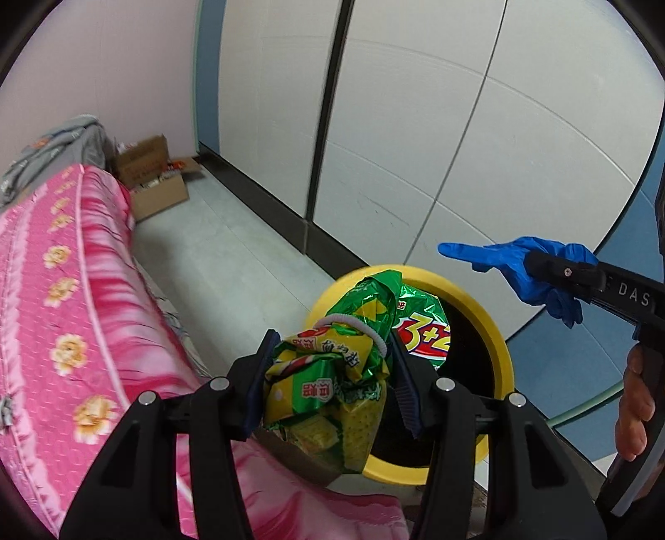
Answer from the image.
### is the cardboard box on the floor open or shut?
open

### distance the yellow-rimmed bin seen at 495,332 and point 454,131
Give it in cm. Digits only.
39.6

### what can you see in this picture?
a black gripper holding a shiny green and yellow wrapper, a yellow-rimmed bin, pink bedding, a cardboard box, a blue glove on a black device, and part of a person's hand.

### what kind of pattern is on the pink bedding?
flowers and small dots

### With point 128,280 as zero, what's the depth of point 454,131, in cm? Digits only.
16.3

